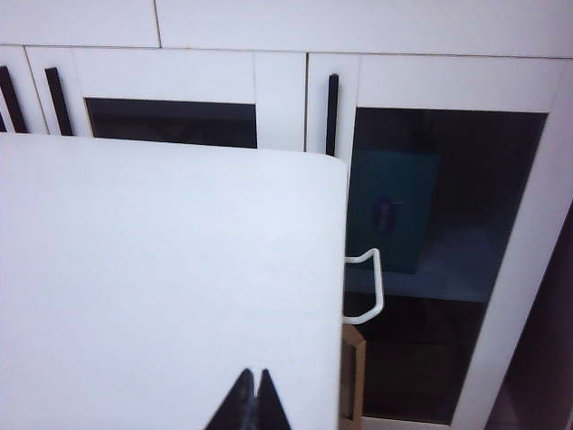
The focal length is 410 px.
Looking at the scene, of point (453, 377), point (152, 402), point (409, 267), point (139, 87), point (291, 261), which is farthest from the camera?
point (453, 377)

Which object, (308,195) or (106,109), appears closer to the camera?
(308,195)

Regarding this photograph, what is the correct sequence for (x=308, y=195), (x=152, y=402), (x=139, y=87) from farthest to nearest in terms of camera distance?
(x=139, y=87)
(x=308, y=195)
(x=152, y=402)

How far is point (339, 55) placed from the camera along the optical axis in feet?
1.78

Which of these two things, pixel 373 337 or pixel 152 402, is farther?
pixel 373 337

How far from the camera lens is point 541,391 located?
728 mm

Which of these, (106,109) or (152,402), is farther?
(106,109)

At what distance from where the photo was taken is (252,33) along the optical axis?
54.2cm

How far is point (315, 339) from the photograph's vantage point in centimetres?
25.8

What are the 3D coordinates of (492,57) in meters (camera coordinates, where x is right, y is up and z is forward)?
(0.262, 0.200, 0.520)

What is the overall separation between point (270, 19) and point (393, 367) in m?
0.68

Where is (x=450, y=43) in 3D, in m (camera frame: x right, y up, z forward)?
(0.206, 0.217, 0.518)

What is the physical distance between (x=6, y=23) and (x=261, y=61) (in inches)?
14.19

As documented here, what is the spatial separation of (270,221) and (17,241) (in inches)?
8.56

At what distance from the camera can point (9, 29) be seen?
22.77 inches

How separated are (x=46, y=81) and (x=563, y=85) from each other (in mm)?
713

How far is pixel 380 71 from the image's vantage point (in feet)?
1.79

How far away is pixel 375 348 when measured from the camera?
81.4cm

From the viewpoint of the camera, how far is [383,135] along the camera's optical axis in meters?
0.59

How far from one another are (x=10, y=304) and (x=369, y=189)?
0.49 metres

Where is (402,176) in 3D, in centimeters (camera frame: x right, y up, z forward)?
(17.6, 5.9, 62.3)

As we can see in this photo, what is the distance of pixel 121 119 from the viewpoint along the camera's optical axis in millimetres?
628

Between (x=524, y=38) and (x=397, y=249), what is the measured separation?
1.145ft
